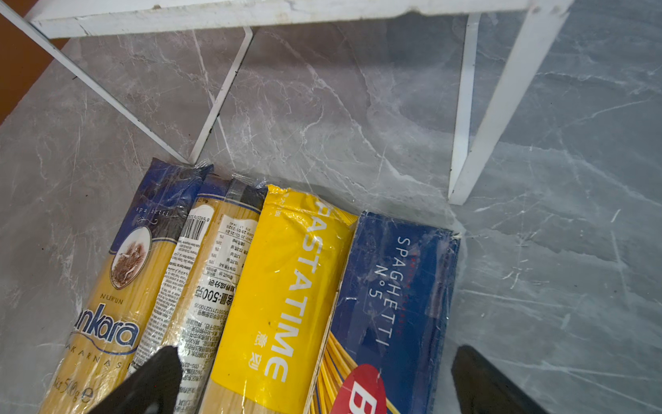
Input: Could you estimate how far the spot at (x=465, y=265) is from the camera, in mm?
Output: 210 mm
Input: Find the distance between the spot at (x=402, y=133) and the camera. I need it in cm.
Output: 27 cm
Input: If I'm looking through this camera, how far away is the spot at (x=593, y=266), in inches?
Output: 8 in
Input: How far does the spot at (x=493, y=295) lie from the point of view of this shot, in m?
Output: 0.20 m
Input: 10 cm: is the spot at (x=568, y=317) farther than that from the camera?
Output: yes
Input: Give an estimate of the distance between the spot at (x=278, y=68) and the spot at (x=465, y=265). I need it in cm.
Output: 30 cm
